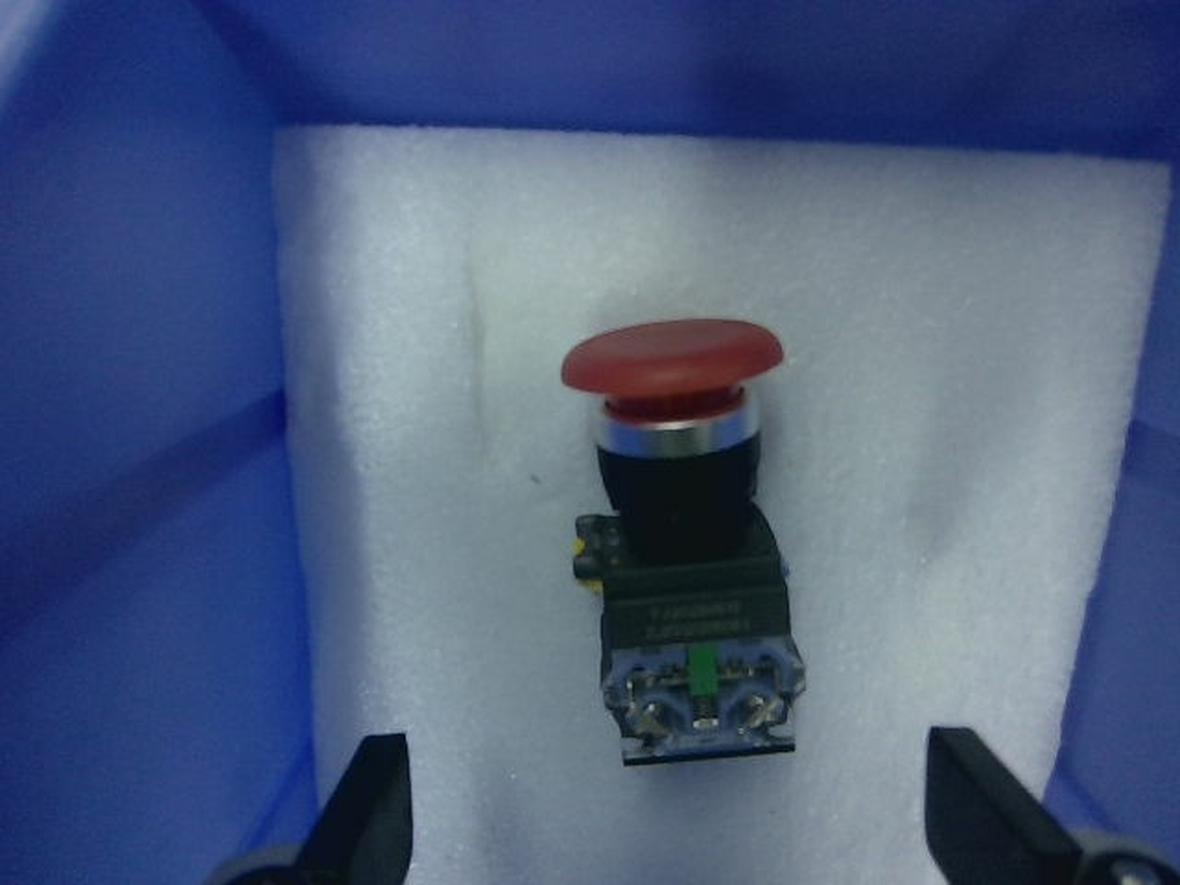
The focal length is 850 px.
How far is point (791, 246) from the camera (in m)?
0.16
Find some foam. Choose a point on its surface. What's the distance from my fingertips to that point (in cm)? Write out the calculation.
Where the fingertips would meet: at (661, 752), depth ≈ 16.0 cm
Foam: at (952, 295), depth ≈ 16.6 cm
Ahead = object depth - fingertip depth = 16.6 - 16.0 = 0.6 cm
Right of the fingertips ≈ 5.7 cm
Down from the fingertips ≈ -8.7 cm
Total distance = √(ahead² + right² + down²) = √(0.6² + 5.7² + (-8.7)²) = 10.4 cm
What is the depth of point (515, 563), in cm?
17.9
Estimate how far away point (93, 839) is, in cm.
11.7
